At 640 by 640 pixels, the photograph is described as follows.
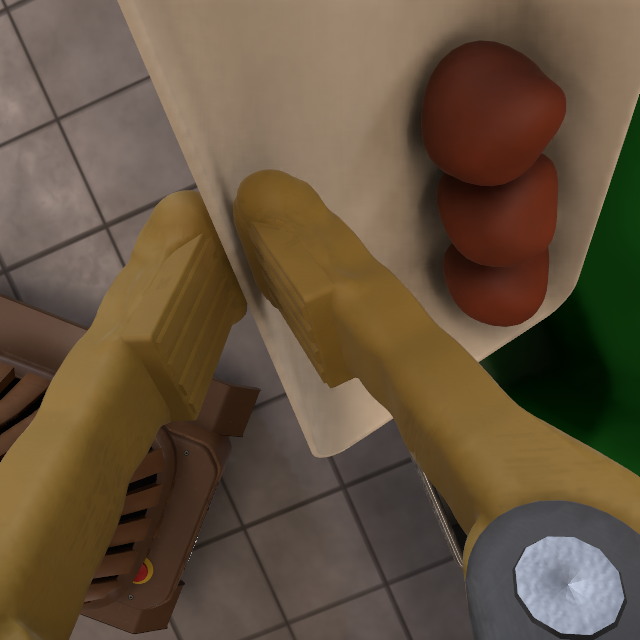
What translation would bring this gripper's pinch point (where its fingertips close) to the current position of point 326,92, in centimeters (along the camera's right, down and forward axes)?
(1.9, -3.6, 1.2)

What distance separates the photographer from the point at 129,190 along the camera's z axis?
3.584 feet

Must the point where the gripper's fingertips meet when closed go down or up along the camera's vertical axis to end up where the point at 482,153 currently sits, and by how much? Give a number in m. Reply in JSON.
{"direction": "up", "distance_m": 0.022}

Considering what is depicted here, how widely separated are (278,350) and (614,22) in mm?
109

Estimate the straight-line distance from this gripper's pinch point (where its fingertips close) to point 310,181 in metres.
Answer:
0.04

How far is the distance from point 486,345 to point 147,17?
0.17 m

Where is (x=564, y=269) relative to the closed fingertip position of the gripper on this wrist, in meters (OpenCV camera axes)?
(0.102, 0.001, 0.079)

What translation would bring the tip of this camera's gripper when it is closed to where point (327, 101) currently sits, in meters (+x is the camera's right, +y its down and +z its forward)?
(0.019, -0.034, 0.014)

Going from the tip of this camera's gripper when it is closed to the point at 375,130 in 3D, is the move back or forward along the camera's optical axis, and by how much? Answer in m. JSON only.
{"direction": "forward", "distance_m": 0.029}

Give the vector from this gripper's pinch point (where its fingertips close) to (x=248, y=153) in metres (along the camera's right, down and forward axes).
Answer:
(0.000, -0.021, 0.011)

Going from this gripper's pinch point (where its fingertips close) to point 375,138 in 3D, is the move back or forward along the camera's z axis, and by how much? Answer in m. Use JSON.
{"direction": "forward", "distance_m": 0.031}

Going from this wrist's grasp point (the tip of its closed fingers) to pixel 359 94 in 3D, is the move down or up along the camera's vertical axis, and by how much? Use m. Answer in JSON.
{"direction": "up", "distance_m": 0.037}

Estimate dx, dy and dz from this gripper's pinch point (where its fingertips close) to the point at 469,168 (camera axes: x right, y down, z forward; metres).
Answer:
(0.055, -0.020, 0.021)

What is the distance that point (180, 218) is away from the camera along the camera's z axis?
0.12 meters

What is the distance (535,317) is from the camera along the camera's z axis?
22.0cm

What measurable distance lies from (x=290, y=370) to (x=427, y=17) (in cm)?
9.7

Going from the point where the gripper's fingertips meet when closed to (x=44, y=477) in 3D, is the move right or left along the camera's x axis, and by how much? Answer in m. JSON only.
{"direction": "left", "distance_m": 0.019}

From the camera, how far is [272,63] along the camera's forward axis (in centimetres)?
13.2

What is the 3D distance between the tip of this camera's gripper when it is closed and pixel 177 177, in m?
1.01

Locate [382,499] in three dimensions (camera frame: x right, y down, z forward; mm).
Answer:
(116, 332, 1137)
